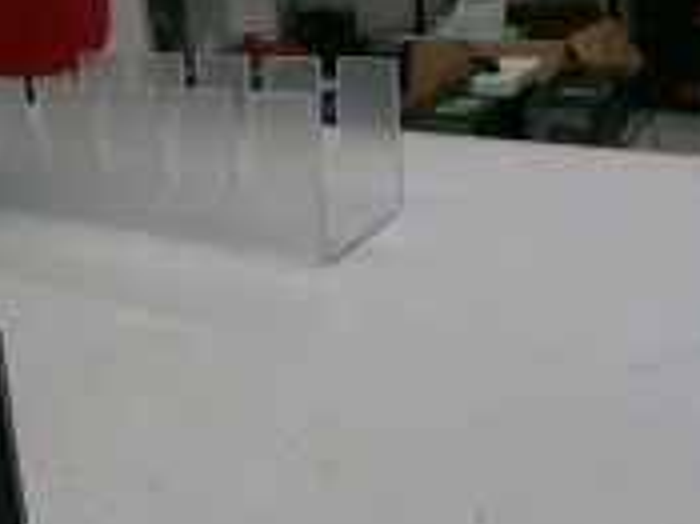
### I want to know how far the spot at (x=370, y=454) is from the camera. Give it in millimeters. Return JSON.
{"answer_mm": 224}

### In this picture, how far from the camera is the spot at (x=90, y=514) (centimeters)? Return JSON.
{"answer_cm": 21}

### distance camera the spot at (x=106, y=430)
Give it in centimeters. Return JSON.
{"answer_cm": 24}

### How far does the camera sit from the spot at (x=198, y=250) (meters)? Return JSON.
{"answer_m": 0.36}

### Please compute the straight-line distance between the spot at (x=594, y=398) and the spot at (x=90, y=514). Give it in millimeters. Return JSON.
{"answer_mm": 138}

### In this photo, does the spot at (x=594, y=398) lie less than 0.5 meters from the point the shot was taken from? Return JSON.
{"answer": true}

